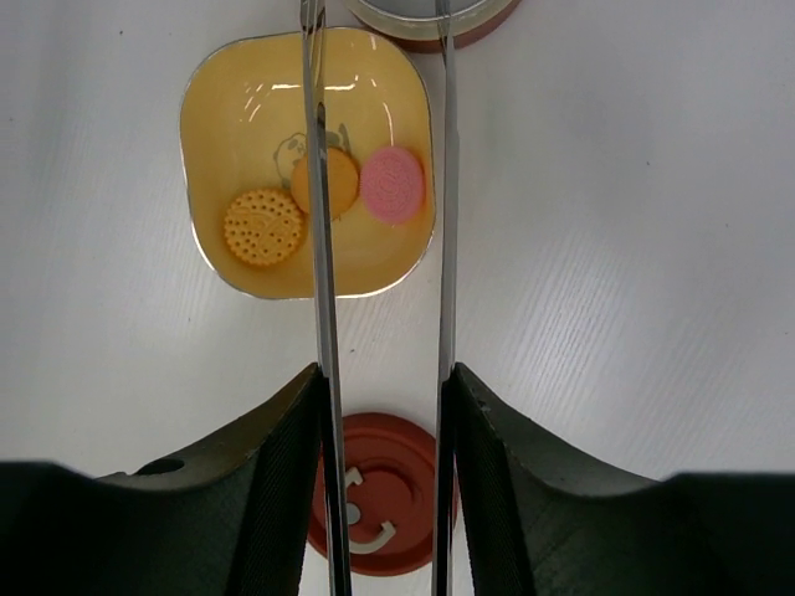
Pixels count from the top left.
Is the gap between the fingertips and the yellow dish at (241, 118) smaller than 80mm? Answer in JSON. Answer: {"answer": false}
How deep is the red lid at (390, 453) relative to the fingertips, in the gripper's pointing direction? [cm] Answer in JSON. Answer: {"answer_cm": 5.0}
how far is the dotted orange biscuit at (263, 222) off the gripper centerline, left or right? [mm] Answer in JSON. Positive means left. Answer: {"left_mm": 77}
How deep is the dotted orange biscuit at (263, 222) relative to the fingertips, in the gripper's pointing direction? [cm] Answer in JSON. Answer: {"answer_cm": 14.6}
